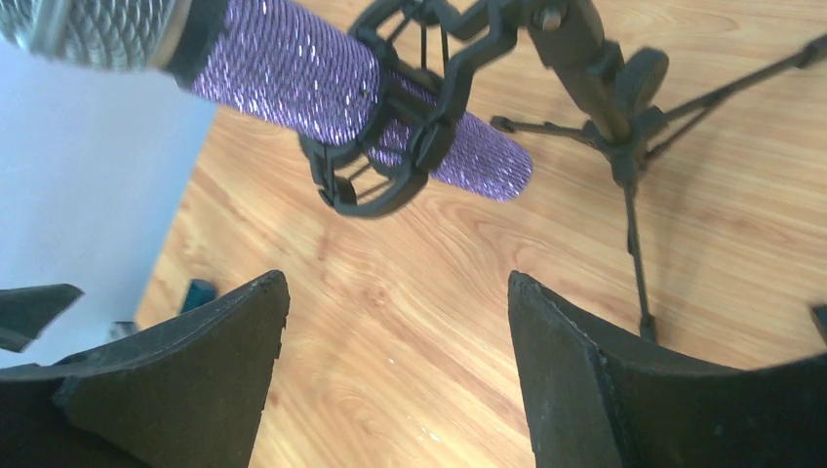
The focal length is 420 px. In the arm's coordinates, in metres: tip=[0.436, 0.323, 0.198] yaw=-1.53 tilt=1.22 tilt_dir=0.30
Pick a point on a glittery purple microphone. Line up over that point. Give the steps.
Glittery purple microphone: at (293, 73)
Spot straight below the gripper: (551, 310)
Error right in the image ≈ -0.005 m
Error up in the image ≈ 0.060 m
Image right, in the arm's axes = (cos(yaw), sin(yaw)) = (cos(-1.53), sin(-1.53)) = (0.041, -0.999)
Image up, in the arm's axes = (-sin(yaw), cos(yaw)) = (0.999, 0.041)
Move = error right × image right + error up × image up = -0.005 × (0.041, -0.999) + 0.060 × (0.999, 0.041) = (0.060, 0.007) m
Goal = tip + move = (0.436, 0.323) + (0.060, 0.007) = (0.496, 0.330) m
Distance to move = √(0.060² + 0.007²) = 0.060 m
Lined up already (within 0.02 m)? 0.060 ≥ 0.02, so no
